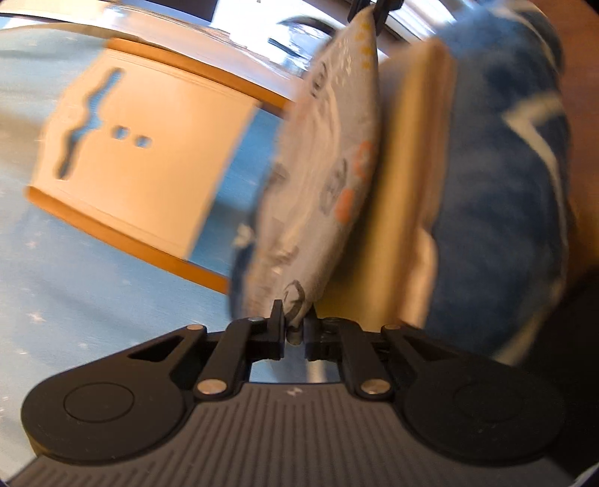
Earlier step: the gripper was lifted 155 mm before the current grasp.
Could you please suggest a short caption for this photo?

Gripper pinching a grey printed cloth

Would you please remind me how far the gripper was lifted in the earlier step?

The gripper was lifted 155 mm.

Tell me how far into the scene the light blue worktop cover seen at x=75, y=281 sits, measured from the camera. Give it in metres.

roughly 0.357 m

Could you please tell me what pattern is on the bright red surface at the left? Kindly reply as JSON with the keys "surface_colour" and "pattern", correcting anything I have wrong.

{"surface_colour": "light blue, not bright red", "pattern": "small pale stars"}

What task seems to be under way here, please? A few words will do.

Handling or sorting folded fabrics

